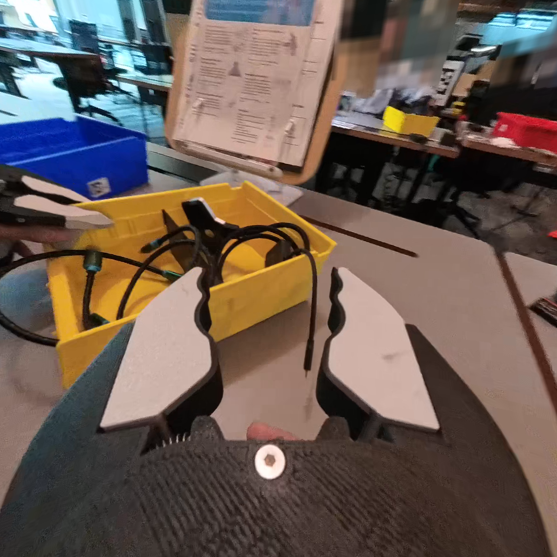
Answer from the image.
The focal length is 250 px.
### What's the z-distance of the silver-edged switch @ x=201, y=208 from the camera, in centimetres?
About 35.1 centimetres

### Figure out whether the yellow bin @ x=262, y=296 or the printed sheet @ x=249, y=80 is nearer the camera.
The yellow bin

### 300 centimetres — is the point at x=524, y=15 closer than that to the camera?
Nope

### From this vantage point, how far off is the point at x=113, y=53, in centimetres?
About 439.5 centimetres

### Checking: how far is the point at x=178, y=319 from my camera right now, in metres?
About 0.089 metres

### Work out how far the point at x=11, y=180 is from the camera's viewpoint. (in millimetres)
About 264 millimetres

